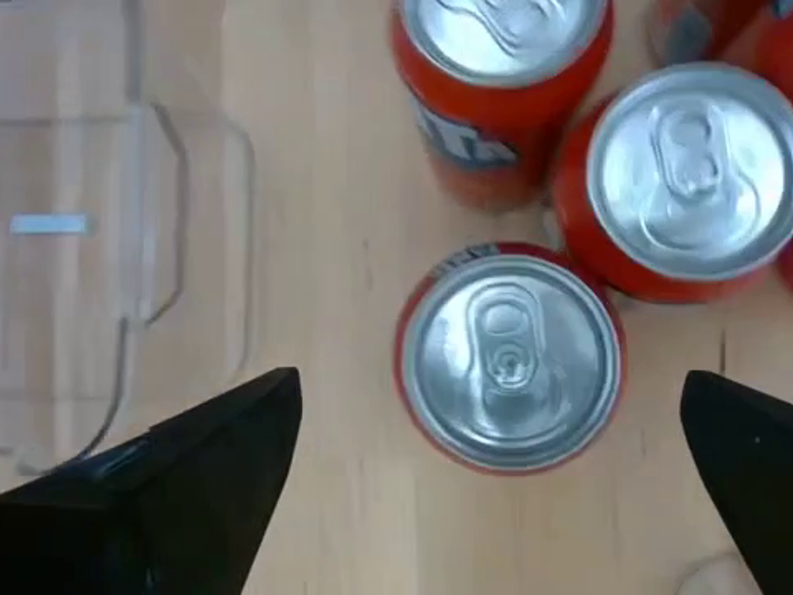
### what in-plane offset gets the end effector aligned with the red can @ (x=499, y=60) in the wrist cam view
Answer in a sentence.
Depth aside, aligning with the red can @ (x=499, y=60) needs a move of 0.4 inches to the right and 2.7 inches up.

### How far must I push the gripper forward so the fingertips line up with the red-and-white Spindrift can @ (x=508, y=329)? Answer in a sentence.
Looking down the gripper's axis, the fingertips are behind the red-and-white Spindrift can @ (x=508, y=329) by 1.1 inches.

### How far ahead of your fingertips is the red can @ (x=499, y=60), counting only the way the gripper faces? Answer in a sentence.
The gripper's remaining advance to be level with the red can @ (x=499, y=60) is 2.3 inches.

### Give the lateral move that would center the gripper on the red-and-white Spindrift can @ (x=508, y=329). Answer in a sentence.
The sideways correction needed to align the end effector with the red-and-white Spindrift can @ (x=508, y=329) is 0.4 inches to the right.

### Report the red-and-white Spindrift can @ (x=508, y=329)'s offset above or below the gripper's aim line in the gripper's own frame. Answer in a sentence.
In end-effector coordinates, the vertical delta from the gripper's pointing axis to the red-and-white Spindrift can @ (x=508, y=329) is 0.1 inches up.

